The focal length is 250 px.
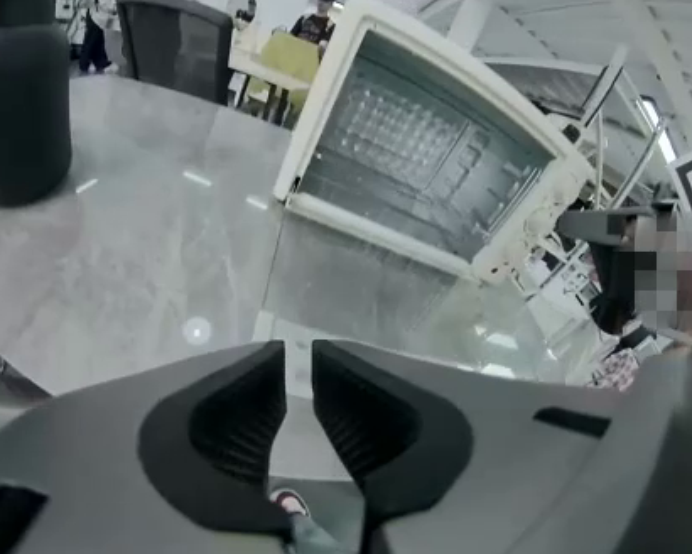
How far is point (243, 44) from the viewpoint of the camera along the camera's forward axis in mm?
2369

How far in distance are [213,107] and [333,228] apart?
0.48 metres

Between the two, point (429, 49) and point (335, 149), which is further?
point (335, 149)

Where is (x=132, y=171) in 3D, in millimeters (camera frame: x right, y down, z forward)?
(-266, -123, 231)

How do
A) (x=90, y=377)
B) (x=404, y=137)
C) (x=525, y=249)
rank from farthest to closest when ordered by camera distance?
(x=404, y=137) > (x=525, y=249) > (x=90, y=377)

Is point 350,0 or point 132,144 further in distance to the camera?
point 132,144

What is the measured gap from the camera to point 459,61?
201 millimetres

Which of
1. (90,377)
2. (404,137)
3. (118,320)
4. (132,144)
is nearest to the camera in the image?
(90,377)

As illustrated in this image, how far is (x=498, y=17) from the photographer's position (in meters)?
2.04

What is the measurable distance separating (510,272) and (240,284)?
43.2 cm

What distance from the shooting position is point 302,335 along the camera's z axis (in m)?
0.22

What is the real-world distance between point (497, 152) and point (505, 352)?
0.33 m

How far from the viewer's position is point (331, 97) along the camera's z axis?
22.6 cm

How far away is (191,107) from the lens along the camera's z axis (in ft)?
1.42

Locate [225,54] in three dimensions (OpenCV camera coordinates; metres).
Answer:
(-0.337, -0.647, 0.512)

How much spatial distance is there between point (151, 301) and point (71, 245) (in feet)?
0.32

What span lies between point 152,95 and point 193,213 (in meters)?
0.47

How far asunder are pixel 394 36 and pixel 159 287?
324mm

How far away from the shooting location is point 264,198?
1.085 ft

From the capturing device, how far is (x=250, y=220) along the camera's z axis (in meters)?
0.29

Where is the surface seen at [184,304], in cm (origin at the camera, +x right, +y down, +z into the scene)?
(-12.8, 2.8, 18.4)

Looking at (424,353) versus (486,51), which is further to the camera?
(486,51)

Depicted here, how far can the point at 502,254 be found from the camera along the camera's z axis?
1.312ft
